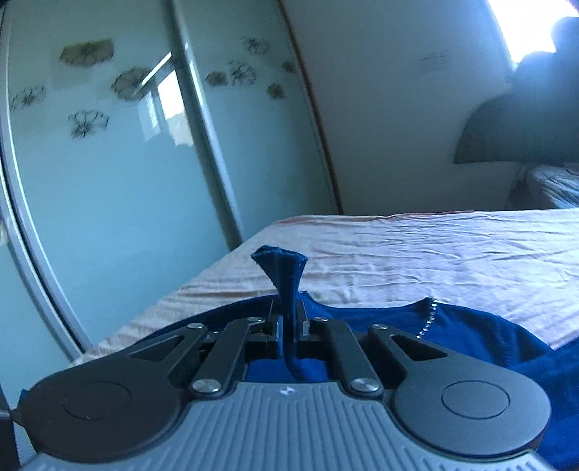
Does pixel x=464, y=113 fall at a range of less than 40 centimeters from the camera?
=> no
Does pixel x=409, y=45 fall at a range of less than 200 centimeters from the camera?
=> yes
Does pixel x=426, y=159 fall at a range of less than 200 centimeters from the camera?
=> yes
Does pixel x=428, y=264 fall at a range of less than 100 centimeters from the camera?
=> yes
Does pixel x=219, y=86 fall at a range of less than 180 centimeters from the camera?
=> yes
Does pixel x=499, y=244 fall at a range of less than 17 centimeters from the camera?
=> no
